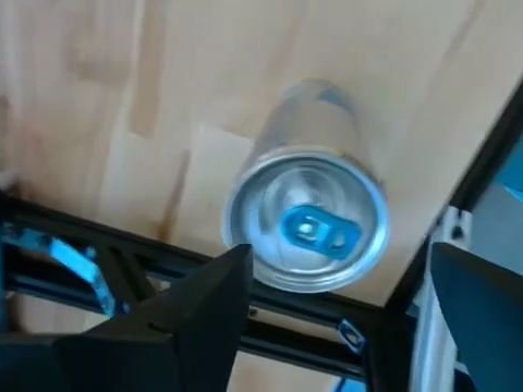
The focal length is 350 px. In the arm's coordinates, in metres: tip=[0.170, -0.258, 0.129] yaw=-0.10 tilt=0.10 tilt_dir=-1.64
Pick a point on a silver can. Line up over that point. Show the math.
Silver can: at (307, 221)
Spot straight below the gripper: (345, 256)
Offset right in the picture ~ -0.011 m
Offset up in the picture ~ 0.012 m
Picture right, in the arm's axes = (cos(yaw), sin(yaw)) = (cos(-0.10), sin(-0.10)) = (0.995, -0.100)
Picture up, in the arm's axes = (-sin(yaw), cos(yaw)) = (0.100, 0.995)
Move = offset right * picture right + offset up * picture up = -0.011 * (0.995, -0.100) + 0.012 * (0.100, 0.995) = (-0.010, 0.013) m
Target = tip + move = (0.170, -0.258) + (-0.010, 0.013) = (0.160, -0.245) m
Length of the move = sqrt((-0.010)**2 + 0.013**2) = 0.016 m
Lined up already (within 0.02 m)? 0.016 < 0.02, so yes
